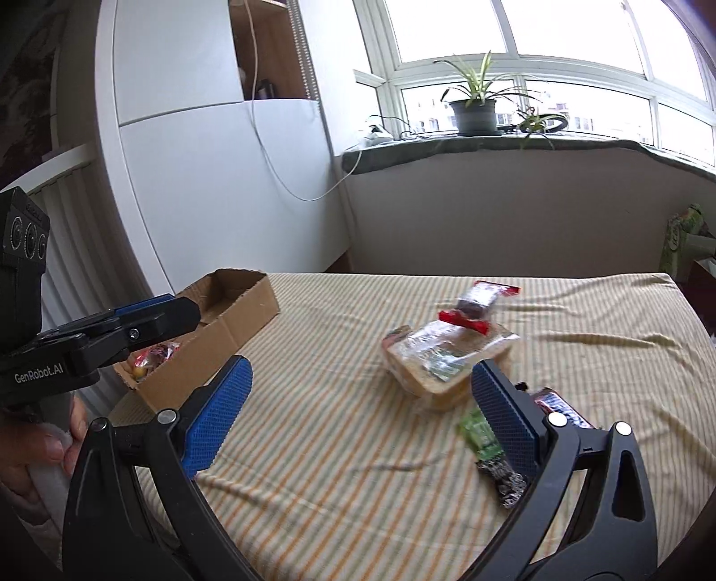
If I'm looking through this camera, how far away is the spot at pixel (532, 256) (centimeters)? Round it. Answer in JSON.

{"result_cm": 69}

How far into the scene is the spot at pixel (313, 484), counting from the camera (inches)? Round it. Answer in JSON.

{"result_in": 7}

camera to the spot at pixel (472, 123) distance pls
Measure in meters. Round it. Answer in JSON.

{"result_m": 0.66}

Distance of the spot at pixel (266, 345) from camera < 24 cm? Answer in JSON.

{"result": false}

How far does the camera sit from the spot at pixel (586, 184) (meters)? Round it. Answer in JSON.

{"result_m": 0.52}

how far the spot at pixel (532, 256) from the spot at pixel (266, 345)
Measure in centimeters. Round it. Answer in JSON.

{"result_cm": 73}

